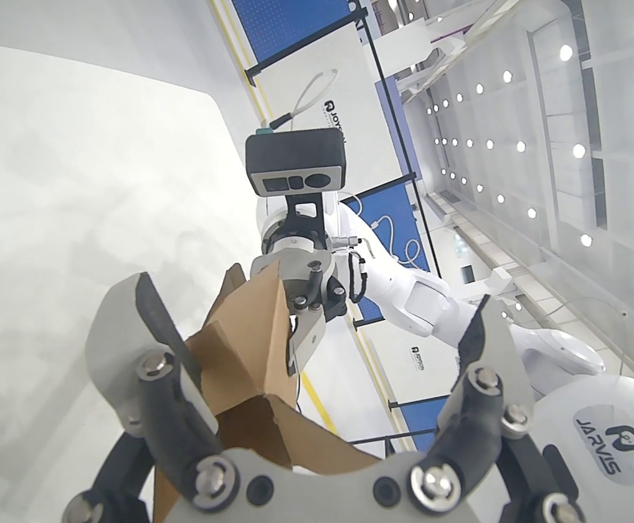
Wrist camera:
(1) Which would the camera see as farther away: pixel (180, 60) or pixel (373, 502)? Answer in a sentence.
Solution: I'd go with pixel (180, 60).
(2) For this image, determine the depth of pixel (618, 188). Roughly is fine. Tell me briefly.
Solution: Depth: 3.6 metres.
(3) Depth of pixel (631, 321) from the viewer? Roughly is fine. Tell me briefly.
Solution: 3.7 metres.
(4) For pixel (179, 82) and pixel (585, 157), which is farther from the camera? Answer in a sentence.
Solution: Pixel (585, 157) sits farther back.
